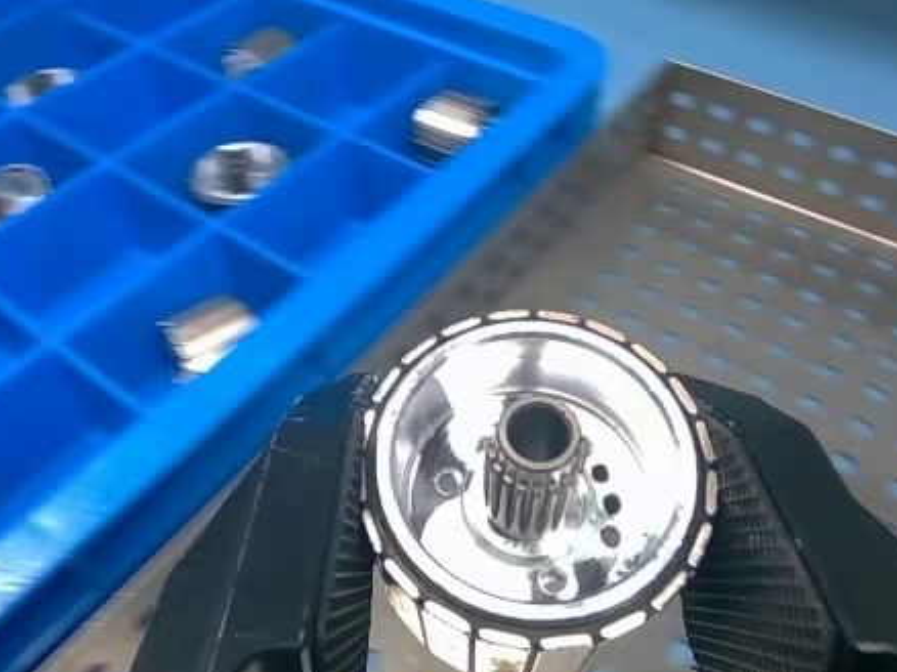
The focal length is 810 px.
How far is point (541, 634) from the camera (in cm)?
7.0
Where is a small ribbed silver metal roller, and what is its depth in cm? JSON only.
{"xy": [541, 478], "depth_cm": 7.5}
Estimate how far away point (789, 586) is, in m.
0.062
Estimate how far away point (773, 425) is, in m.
0.076
